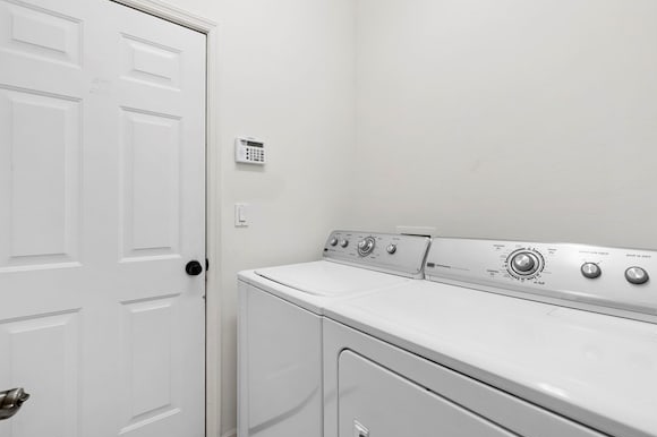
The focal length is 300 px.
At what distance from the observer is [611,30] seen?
3.55 ft

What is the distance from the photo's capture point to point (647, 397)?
17.5 inches

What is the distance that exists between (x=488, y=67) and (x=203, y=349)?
6.29 ft

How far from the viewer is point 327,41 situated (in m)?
1.97

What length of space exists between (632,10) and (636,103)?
321 mm

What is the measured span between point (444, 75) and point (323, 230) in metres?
1.09

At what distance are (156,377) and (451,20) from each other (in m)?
2.23

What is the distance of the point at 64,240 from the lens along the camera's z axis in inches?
46.8

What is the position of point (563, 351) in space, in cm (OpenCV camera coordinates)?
(47, 27, 60)

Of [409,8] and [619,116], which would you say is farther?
[409,8]

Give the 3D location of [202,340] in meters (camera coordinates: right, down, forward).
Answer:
(-0.62, 0.60, 1.51)

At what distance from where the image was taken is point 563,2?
3.89 feet

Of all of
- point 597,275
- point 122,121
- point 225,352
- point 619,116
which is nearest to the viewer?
point 597,275

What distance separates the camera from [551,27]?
122 centimetres

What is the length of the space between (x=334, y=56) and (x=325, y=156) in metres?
0.67

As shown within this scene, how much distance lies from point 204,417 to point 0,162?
1361 millimetres

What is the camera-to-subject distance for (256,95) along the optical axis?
1657 mm

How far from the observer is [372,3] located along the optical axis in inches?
77.8

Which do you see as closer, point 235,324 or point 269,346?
point 269,346

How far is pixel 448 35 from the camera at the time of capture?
157 centimetres

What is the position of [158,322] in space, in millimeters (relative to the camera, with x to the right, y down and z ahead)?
(-771, 471, 1390)

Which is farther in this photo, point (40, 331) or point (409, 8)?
point (409, 8)

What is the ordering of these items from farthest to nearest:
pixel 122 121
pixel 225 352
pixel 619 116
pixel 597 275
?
pixel 225 352 → pixel 122 121 → pixel 619 116 → pixel 597 275
